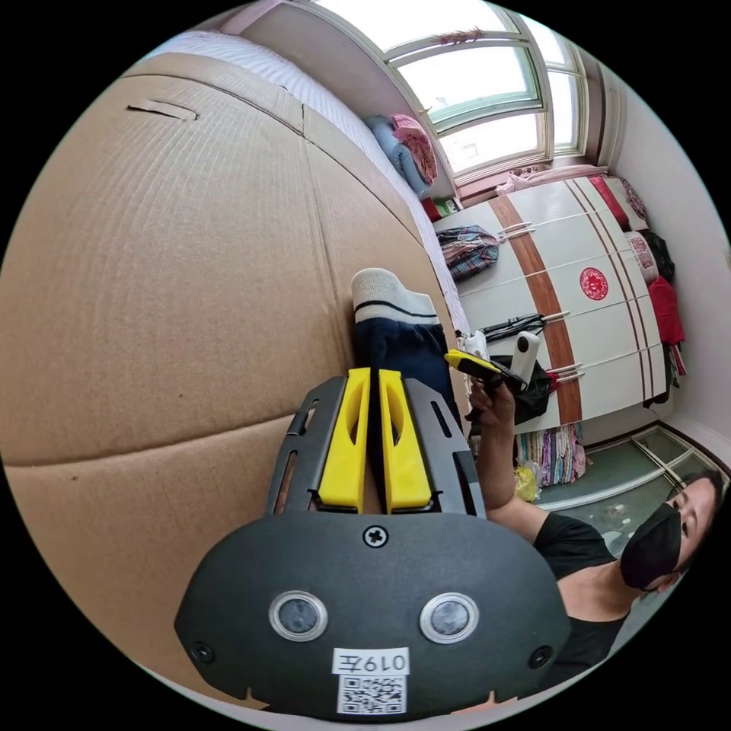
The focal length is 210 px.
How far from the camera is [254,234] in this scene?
20.5 cm

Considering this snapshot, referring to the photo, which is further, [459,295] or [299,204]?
[459,295]

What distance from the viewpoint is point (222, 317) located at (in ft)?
0.538

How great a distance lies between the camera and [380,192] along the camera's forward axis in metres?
0.708

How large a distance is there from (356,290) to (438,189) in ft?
11.148

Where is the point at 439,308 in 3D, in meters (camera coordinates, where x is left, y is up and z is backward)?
(-0.308, 0.276, -0.875)

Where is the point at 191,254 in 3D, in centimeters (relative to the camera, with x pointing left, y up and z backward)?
(16.5, 10.9, -14.0)

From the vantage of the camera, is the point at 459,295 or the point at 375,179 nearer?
the point at 375,179

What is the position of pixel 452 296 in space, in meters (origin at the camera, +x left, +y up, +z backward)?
(-0.642, 0.573, -1.505)

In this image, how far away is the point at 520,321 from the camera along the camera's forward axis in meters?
2.158

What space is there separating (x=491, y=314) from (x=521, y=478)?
2077 millimetres

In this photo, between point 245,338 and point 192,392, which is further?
point 245,338

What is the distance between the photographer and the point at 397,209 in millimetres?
849

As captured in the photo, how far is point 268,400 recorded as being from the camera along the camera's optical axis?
0.611 ft

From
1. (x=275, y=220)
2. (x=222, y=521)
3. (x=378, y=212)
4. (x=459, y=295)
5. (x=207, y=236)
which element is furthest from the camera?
(x=459, y=295)

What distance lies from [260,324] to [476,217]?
3.375 m

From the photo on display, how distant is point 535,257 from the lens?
197.7cm

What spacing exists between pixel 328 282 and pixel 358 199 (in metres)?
0.416

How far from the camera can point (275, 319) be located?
8.36 inches

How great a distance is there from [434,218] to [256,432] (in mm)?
3468

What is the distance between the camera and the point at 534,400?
1.985 meters

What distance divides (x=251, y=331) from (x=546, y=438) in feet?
10.309

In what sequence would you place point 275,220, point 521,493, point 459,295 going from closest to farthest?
point 275,220 → point 521,493 → point 459,295
